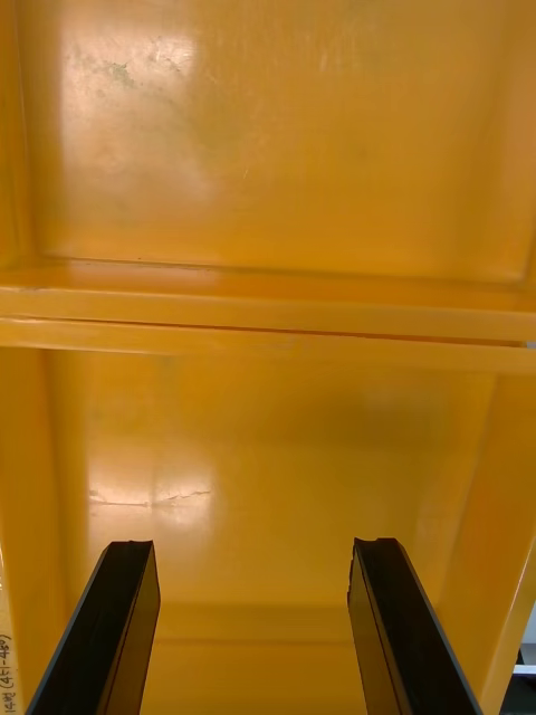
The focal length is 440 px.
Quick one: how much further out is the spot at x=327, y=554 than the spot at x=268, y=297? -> 0.122m
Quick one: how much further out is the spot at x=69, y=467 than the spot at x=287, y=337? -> 0.089m
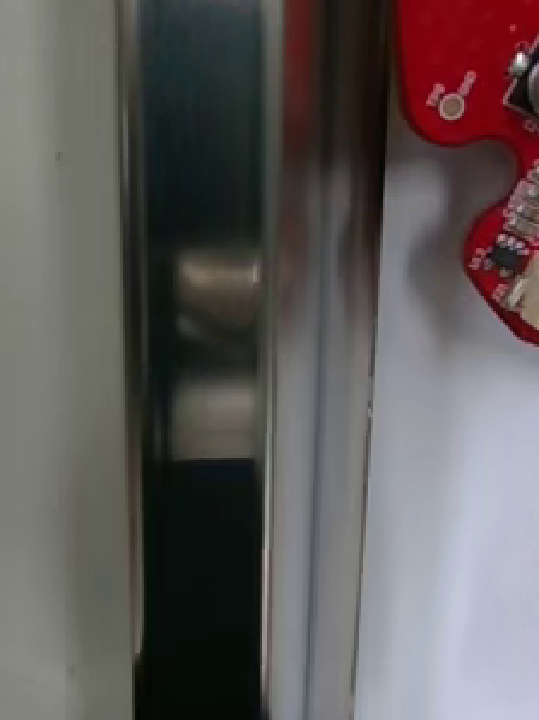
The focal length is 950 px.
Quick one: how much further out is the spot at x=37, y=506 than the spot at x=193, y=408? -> 0.036m
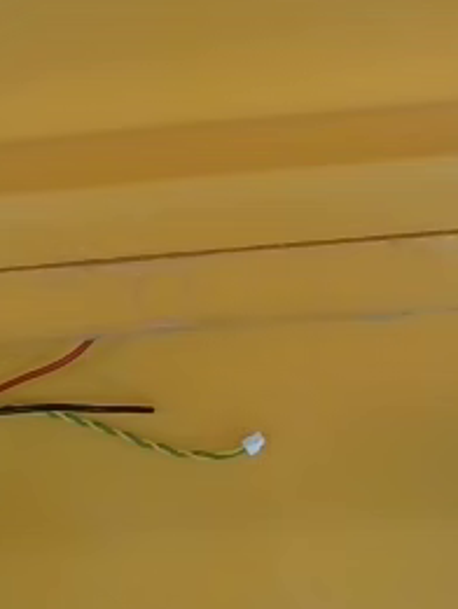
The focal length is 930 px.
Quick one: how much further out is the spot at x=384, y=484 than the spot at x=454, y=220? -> 0.083m
